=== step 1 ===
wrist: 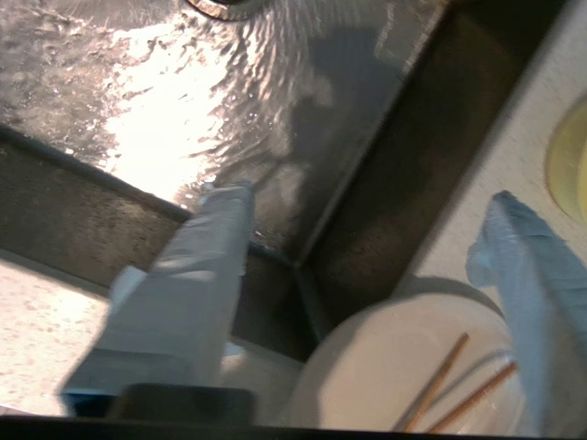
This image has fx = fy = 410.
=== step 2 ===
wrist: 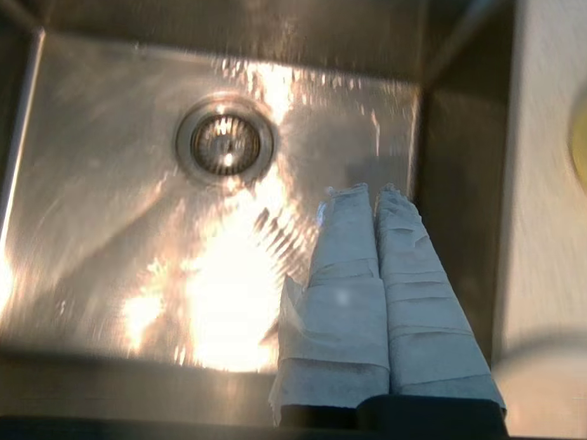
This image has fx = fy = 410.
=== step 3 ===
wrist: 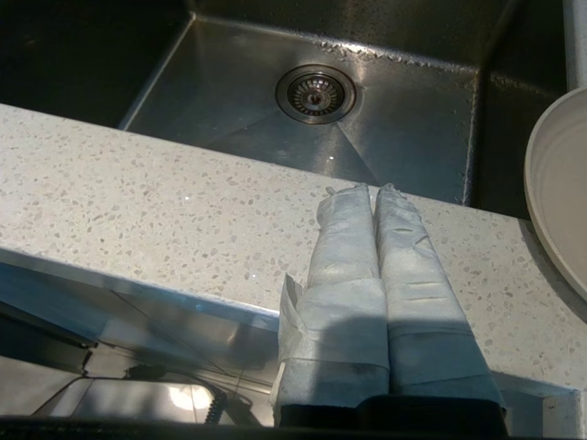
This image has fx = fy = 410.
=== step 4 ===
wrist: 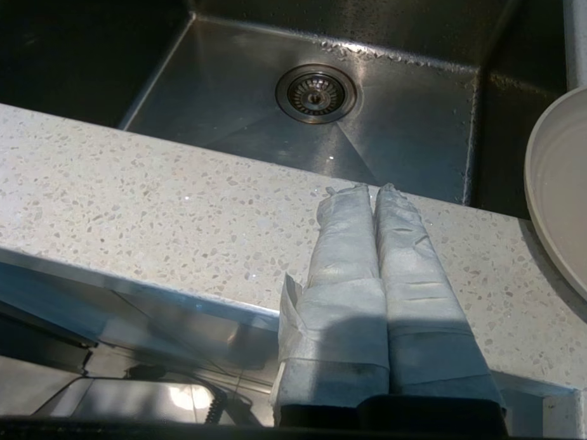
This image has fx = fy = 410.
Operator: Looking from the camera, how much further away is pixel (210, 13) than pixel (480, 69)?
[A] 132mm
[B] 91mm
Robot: B
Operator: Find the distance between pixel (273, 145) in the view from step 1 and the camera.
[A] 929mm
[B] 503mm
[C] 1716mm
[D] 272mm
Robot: B
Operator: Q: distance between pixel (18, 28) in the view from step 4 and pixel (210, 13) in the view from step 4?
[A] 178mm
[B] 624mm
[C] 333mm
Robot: C
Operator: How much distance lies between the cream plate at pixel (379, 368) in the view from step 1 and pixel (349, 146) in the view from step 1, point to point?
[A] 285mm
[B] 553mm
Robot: A
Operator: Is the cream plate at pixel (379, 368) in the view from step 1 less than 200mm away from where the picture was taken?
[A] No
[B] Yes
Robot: A
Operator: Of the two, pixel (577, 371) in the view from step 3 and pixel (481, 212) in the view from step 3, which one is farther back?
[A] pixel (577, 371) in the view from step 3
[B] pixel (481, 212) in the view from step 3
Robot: B
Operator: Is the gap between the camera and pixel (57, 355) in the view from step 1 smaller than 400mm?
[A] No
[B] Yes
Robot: B
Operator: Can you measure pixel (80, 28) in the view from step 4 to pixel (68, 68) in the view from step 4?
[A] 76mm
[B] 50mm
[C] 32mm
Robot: B
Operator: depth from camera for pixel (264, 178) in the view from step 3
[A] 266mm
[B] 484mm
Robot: A
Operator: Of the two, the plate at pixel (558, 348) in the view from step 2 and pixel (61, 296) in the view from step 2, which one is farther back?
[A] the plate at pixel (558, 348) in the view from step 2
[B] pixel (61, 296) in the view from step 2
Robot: B
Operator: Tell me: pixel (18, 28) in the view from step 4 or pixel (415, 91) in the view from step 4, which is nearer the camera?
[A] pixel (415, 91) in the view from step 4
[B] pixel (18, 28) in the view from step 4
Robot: B
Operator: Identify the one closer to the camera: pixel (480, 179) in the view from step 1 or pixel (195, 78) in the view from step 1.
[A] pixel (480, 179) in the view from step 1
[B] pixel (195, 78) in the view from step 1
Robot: A
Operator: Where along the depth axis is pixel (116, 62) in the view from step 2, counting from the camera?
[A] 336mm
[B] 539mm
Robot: B
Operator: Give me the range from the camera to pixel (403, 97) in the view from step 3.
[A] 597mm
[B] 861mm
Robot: A
